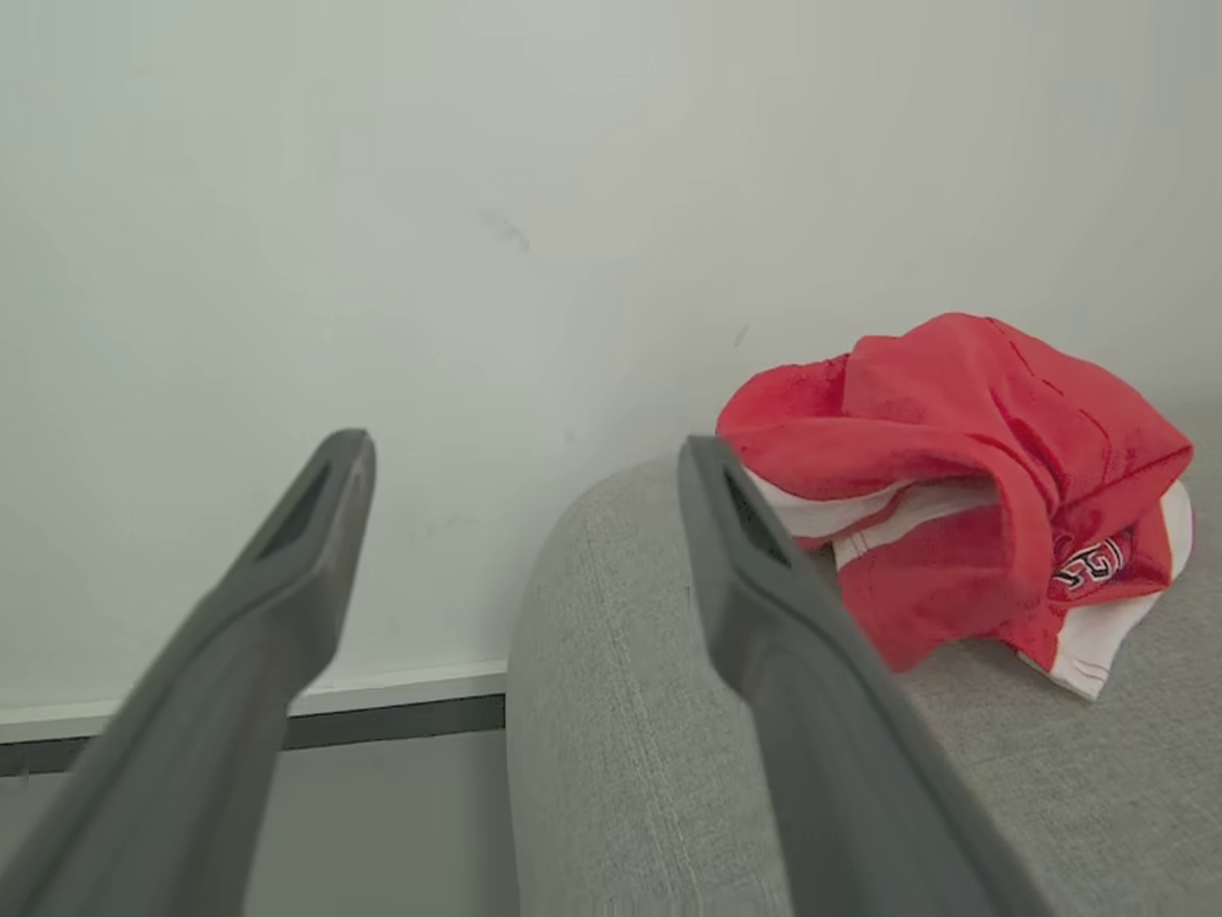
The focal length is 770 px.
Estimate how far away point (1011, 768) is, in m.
0.22
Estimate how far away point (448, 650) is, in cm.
65.2
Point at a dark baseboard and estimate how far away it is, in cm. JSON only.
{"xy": [455, 715], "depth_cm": 67.7}
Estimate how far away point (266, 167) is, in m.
0.47
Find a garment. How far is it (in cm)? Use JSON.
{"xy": [957, 453], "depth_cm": 22.9}
